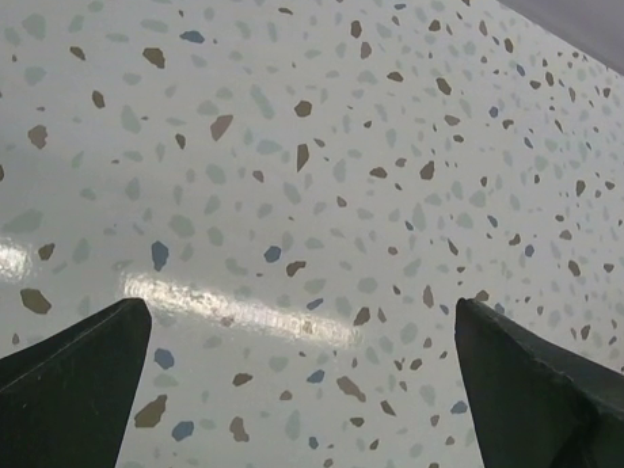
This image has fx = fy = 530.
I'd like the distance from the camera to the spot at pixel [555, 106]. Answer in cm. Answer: roughly 62.6cm
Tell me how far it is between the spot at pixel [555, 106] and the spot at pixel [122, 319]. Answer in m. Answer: roughly 0.627m
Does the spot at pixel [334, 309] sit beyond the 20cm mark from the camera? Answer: yes
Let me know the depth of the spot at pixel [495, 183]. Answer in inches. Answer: roughly 21.9in
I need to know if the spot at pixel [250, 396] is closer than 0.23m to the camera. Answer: no
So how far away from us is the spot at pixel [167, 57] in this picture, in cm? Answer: roughly 42.1cm
